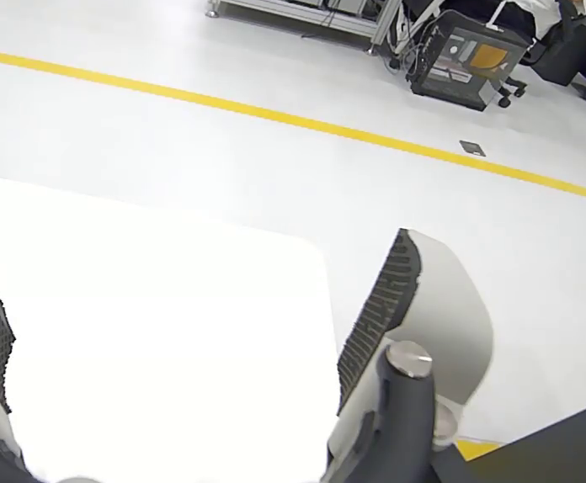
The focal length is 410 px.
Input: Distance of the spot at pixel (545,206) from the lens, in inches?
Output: 83.7 inches
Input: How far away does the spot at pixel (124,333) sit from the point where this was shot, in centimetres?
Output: 31.4 centimetres
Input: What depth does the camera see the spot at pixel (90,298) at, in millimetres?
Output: 326 millimetres
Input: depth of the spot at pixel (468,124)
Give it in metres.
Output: 2.517 metres
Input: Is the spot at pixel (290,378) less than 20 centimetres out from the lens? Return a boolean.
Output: false
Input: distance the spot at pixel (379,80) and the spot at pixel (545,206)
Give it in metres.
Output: 1.157 metres
